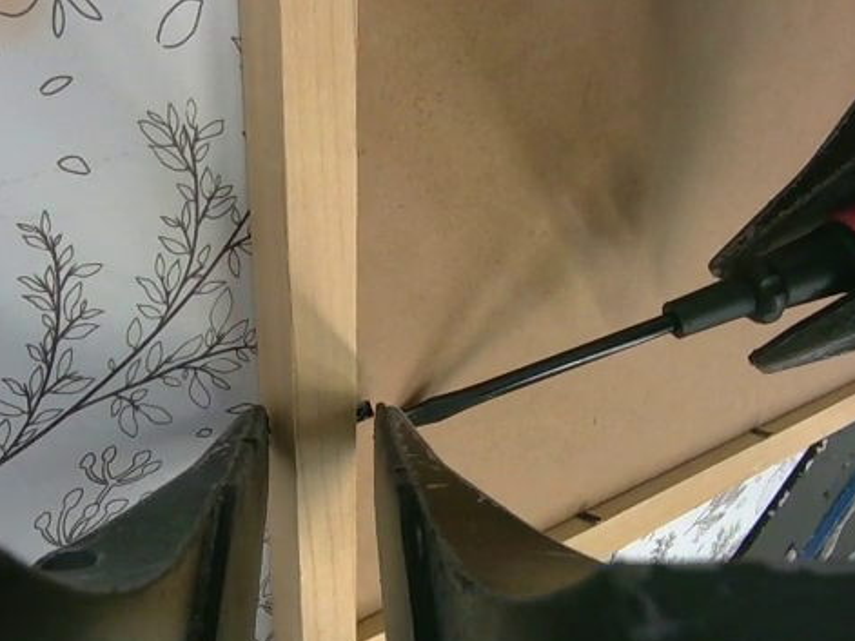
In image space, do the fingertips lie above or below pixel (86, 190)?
below
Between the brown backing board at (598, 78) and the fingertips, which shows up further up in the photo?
the brown backing board at (598, 78)
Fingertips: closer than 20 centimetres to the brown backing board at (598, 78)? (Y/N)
Y
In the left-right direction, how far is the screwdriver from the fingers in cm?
11.5 right
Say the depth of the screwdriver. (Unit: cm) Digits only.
15.2
